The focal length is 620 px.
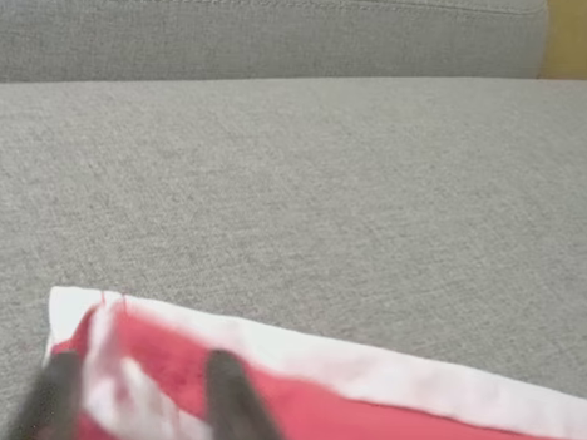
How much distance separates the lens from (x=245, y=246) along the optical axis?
188mm

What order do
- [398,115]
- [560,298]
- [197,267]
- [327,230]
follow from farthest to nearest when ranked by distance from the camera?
[398,115] > [560,298] > [327,230] > [197,267]

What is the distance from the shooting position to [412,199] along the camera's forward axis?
0.792 feet

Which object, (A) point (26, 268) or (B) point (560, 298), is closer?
(A) point (26, 268)

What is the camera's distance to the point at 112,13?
33.9cm

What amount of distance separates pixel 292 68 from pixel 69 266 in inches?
11.77

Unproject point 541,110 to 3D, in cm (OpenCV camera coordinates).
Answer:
(12.3, -5.4, 36.4)

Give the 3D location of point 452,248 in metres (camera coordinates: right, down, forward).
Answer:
(0.052, 0.011, 0.228)

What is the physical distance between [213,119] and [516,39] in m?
0.401

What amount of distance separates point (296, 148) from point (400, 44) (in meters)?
0.267

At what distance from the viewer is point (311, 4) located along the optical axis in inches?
16.63

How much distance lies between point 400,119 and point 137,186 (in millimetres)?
140

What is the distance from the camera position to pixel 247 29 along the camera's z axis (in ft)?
1.306

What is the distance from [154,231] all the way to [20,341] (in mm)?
56

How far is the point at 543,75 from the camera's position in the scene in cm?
65.5

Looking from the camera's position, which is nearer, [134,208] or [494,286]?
[134,208]

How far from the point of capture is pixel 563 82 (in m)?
0.443

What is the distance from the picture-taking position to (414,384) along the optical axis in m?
0.161

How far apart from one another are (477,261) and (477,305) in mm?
22

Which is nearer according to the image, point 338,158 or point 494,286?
point 494,286

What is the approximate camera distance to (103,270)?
0.521 ft

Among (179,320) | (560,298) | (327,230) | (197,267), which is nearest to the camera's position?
(179,320)

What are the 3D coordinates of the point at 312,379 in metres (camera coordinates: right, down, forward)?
(0.005, 0.039, 0.151)
